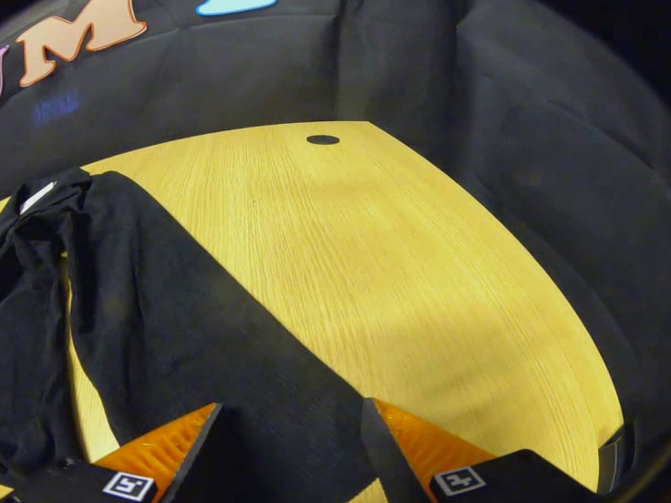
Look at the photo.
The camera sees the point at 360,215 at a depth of 11.0 inches.
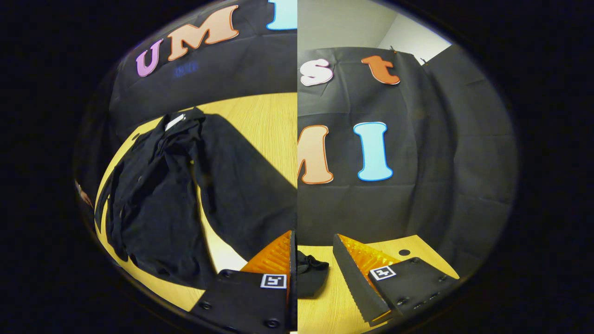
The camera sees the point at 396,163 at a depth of 23.4 inches.
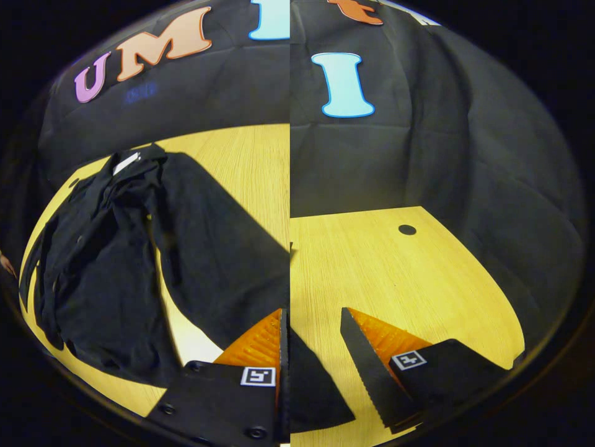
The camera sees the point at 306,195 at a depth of 26.7 inches.
